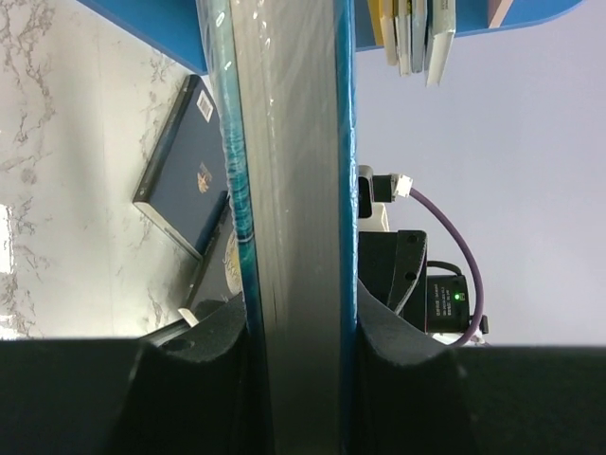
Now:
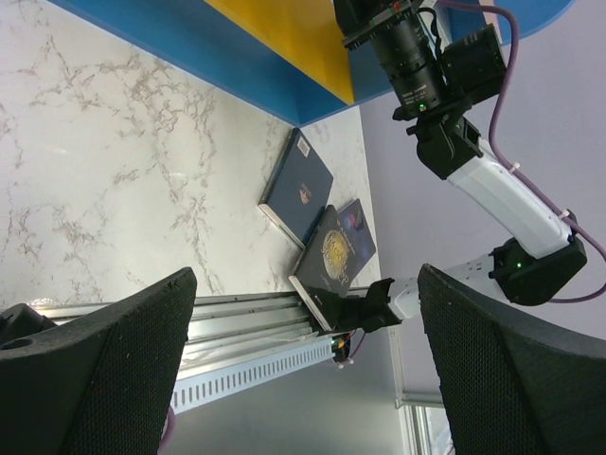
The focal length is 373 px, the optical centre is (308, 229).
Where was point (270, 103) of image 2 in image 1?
[158, 31]
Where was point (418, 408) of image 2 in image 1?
hidden
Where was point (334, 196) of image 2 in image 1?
hidden
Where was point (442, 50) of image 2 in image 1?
moved
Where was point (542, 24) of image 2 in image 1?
[551, 13]
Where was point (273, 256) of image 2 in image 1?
[154, 277]
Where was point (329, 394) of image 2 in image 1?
hidden
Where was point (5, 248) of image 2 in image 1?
out of view
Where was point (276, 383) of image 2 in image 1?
out of view
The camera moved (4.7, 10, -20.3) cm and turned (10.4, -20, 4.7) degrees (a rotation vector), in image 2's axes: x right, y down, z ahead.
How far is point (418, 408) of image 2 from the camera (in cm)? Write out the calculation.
In image 1: hidden, so can't triangulate
Depth by eye ≈ 102.1 cm
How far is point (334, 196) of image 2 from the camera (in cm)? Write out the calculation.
In image 1: hidden, so can't triangulate
Depth by eye ≈ 88.5 cm
